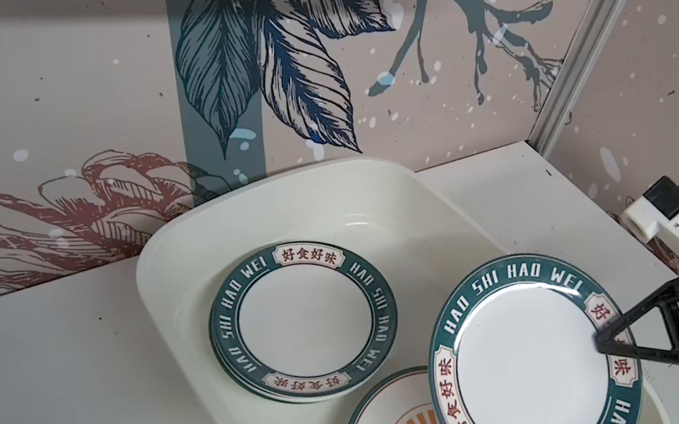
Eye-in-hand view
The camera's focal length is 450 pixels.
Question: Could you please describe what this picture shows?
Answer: A black gripper holds a round plate with a patterned rim over a white tub containing more plates, set on a white surface in front of a wall with a floral and leaf design.

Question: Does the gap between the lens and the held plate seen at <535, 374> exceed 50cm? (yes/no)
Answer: no

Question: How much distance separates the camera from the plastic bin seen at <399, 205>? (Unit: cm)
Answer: 58.2

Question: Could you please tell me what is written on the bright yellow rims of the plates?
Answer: The rims are teal, not yellow; they read "HAO SHI HAO WEI" and "好食好味".

